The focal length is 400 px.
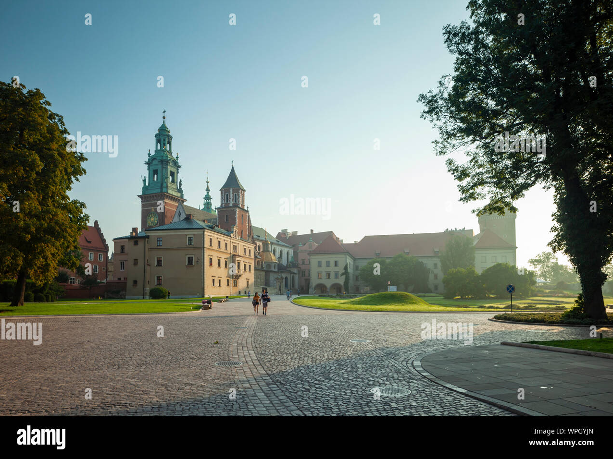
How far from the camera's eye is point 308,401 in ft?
20.2

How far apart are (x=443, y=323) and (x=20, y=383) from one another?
57.8ft

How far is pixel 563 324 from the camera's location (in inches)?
749

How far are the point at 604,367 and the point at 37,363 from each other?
12781mm

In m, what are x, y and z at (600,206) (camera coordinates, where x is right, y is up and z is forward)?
(13.79, 1.07, 18.76)

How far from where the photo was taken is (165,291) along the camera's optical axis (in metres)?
52.8

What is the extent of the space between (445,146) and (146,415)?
2096 centimetres

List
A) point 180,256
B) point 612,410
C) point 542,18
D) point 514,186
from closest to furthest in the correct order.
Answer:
1. point 612,410
2. point 542,18
3. point 514,186
4. point 180,256

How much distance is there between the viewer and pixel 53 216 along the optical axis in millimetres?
26417

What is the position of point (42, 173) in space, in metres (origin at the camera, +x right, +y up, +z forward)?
(-18.07, 3.83, 27.24)

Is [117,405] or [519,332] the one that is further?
[519,332]

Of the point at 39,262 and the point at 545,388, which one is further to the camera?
the point at 39,262

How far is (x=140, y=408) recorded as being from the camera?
572 cm

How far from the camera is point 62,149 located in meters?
29.1

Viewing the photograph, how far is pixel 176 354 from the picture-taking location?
1054 cm

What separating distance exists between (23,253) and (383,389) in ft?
85.0

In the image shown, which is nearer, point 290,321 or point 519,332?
point 519,332

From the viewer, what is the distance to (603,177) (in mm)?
18699

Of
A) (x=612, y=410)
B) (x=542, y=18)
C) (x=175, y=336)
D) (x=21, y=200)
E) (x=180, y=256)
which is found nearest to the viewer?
(x=612, y=410)

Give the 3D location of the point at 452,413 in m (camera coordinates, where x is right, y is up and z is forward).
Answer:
(2.03, -2.57, 5.55)

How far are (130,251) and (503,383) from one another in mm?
63917

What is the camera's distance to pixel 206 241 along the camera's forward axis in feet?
205

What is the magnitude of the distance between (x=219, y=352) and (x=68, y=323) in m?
13.0
